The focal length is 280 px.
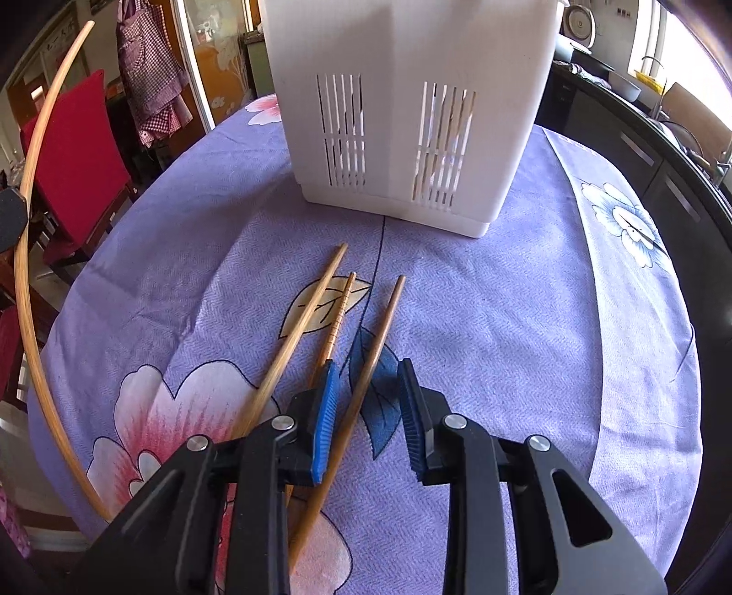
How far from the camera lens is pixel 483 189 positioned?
0.443ft

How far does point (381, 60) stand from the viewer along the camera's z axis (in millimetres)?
90

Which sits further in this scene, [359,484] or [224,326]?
[224,326]

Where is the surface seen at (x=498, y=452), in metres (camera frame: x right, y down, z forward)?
(0.040, 0.045, 0.068)

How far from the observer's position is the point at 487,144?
4.36 inches

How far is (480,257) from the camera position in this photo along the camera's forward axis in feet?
0.530

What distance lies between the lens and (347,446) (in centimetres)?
11.2

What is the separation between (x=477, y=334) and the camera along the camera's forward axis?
0.444 ft

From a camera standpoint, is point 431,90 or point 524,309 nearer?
point 431,90

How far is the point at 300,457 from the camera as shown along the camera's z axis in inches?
2.71

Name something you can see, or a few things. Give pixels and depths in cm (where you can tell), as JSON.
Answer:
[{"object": "white slotted utensil holder", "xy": [411, 114], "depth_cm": 11.1}, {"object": "red chair", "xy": [77, 151]}, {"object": "purple flowered tablecloth", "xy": [525, 320], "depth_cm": 14.0}, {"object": "curved stick", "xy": [21, 257]}]

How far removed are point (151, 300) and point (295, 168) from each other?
0.438 feet

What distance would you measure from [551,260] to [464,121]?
116 millimetres

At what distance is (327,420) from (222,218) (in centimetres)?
17.2

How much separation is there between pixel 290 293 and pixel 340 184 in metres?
0.075

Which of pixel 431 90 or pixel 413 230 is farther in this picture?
pixel 413 230

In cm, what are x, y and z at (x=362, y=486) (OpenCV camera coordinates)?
(0.0, 7.9, 10.2)

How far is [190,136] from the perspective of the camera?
3.022 feet
